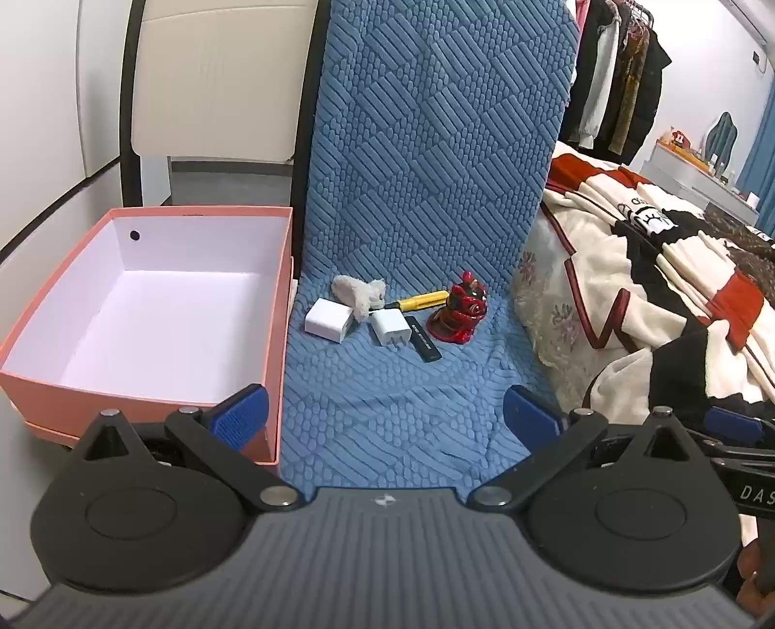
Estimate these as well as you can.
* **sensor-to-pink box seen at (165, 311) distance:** 0.454 m
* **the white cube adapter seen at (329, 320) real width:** 0.057 m
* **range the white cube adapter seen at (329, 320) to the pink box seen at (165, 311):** 0.246 m
